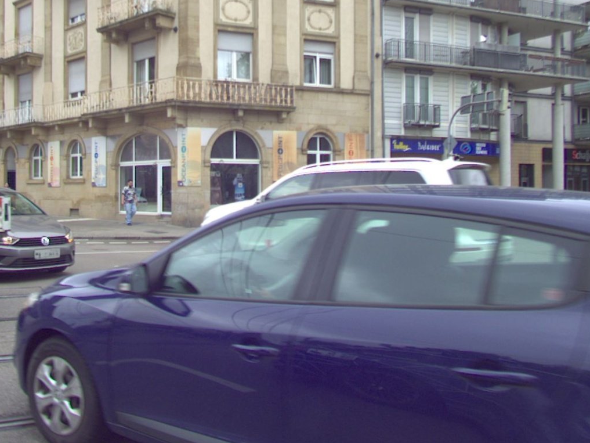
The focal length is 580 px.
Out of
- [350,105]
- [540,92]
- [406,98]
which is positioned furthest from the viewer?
[540,92]

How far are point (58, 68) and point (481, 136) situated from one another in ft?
69.0

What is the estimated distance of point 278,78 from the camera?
2341 cm

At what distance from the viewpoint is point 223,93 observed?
21840 millimetres

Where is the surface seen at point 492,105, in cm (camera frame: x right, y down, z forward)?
(798, -466, 2501)

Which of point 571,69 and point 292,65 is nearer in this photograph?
point 292,65

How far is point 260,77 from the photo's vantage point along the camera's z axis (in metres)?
23.2

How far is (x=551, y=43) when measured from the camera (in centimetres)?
3762

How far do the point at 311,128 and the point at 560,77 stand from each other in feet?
48.2

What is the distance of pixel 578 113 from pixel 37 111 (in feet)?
108

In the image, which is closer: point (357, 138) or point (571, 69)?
point (357, 138)

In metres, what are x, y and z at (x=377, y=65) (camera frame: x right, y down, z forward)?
(3.60, -6.68, 25.97)

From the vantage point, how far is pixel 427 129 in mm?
27809

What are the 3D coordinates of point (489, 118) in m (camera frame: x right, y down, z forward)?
(9.26, -4.87, 29.45)

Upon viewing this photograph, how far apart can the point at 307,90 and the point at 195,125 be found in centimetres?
518

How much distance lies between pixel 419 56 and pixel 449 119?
3.43 meters

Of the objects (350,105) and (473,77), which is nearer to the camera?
(350,105)

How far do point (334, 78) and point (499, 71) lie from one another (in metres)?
9.01

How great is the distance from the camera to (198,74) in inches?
856

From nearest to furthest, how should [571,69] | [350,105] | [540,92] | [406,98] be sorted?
[350,105], [406,98], [571,69], [540,92]

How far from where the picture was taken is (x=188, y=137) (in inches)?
855

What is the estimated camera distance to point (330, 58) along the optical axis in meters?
25.1

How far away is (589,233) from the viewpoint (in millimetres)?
2022
